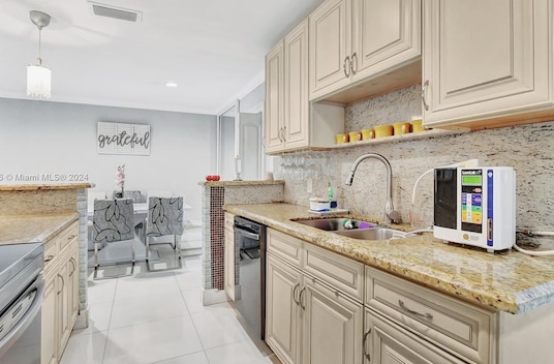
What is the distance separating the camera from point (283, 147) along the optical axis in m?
2.64

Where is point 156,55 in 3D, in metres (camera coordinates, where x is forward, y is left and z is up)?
(3.39, 1.29, 1.37)

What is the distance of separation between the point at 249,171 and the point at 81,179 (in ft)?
10.3

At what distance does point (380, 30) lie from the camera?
5.24 ft

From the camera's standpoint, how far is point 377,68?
64.1 inches

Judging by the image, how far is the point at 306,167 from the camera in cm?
290

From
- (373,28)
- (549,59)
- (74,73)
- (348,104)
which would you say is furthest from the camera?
(74,73)

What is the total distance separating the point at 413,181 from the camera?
5.86 feet

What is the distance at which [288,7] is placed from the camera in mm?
2359

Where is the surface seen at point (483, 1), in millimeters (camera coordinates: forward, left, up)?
(1107, -752, 657)

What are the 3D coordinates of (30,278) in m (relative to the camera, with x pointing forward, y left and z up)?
(1.27, 0.97, -0.38)

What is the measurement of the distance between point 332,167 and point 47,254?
1.93m

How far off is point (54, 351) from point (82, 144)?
4503 mm

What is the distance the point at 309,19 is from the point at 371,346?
2.09m

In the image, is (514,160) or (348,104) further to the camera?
(348,104)

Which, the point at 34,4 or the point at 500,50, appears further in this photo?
the point at 34,4

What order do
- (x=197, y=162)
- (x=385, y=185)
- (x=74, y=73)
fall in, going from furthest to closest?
(x=197, y=162) > (x=74, y=73) > (x=385, y=185)

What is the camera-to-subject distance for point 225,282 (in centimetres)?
296

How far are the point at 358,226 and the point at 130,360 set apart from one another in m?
1.72

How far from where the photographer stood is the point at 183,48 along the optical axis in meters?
3.18

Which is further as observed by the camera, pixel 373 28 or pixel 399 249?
pixel 373 28

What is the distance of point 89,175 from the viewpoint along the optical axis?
5.50 meters

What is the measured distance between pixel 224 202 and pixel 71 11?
197 cm
